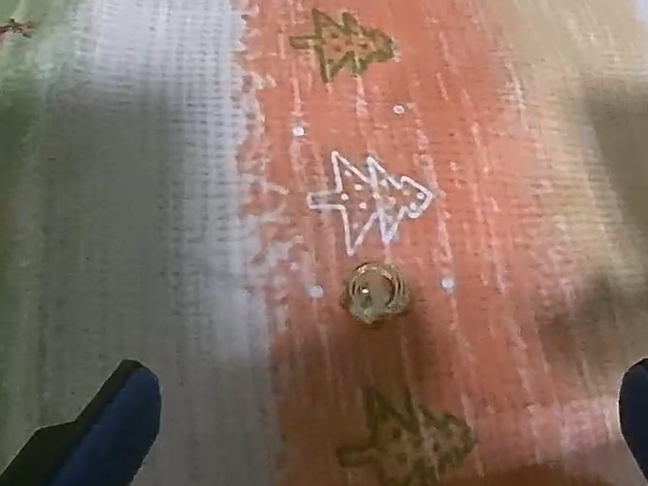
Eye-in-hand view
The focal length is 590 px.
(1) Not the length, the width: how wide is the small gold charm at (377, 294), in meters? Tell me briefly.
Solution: Measured across, the small gold charm at (377, 294) comes to 0.021 meters.
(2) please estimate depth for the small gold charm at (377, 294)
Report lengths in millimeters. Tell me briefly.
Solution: The distance from the camera to the small gold charm at (377, 294) is 188 millimeters.
